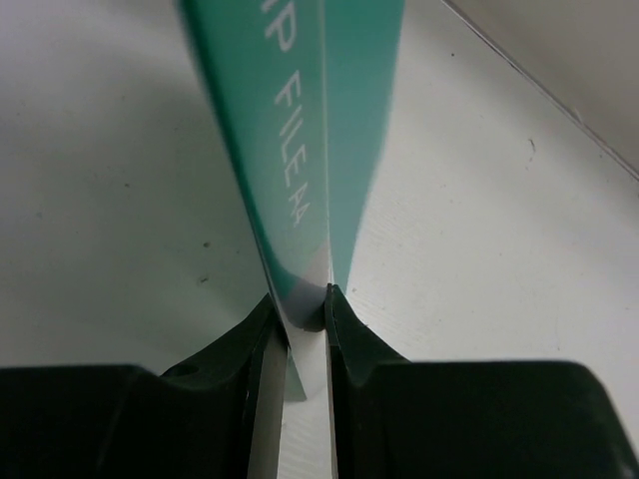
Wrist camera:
Q: Out of the spot at x=65, y=345 and the spot at x=450, y=80, which is closer in?
A) the spot at x=450, y=80
B) the spot at x=65, y=345
A: B
Q: Is the spot at x=76, y=23 nearer the camera than the spot at x=269, y=340, or is it the reverse?
A) the spot at x=76, y=23
B) the spot at x=269, y=340
A: B
Q: Can you see whether the spot at x=65, y=361 or the spot at x=174, y=21 is farther from the camera?
A) the spot at x=174, y=21
B) the spot at x=65, y=361
A: A
Q: If I'm looking through this camera, how far away is the spot at x=387, y=209?
A) 9.9 cm
B) 38.8 cm
C) 19.6 cm
D) 76.9 cm
A: B
